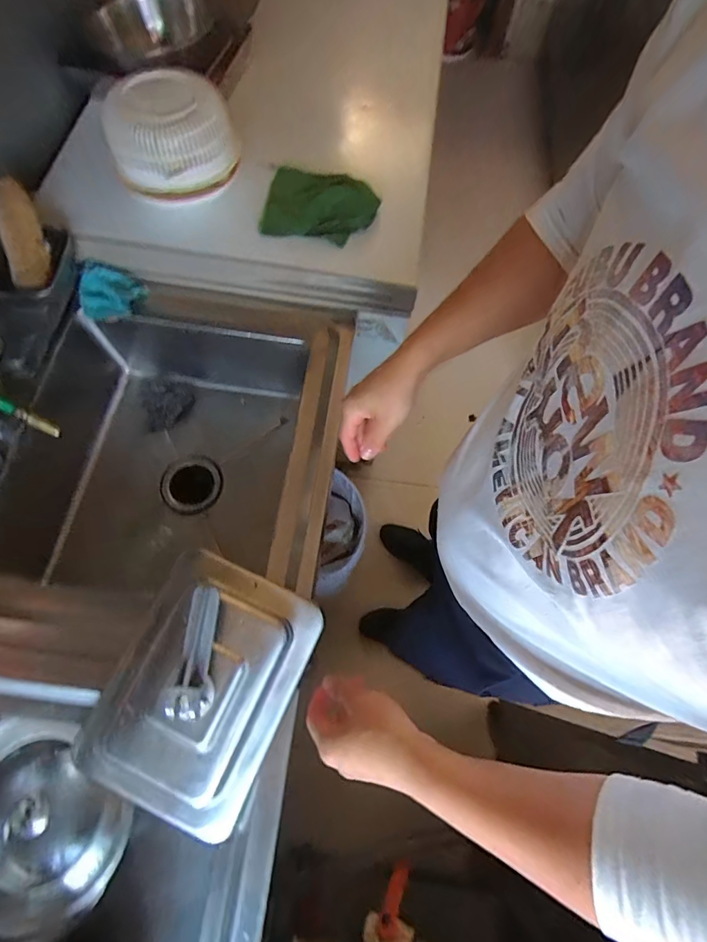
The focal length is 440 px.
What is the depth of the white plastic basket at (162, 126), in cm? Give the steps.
Endpoints: (104, 134), (235, 134)
Actual size ≈ 20.0 cm
Size in the image = 235 - 104 = 131 px
Distance from the camera = focal length · actual size / size in the image = 440 · 20.0 / 131 = 67.2 cm
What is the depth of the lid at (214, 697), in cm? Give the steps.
Endpoints: (256, 574), (140, 808)
Actual size ≈ 29.7 cm
Size in the image = √((256 - 140)² + (808 - 574)²) = 261 px
Distance from the camera = focal length · actual size / size in the image = 440 · 29.7 / 261 = 50.1 cm
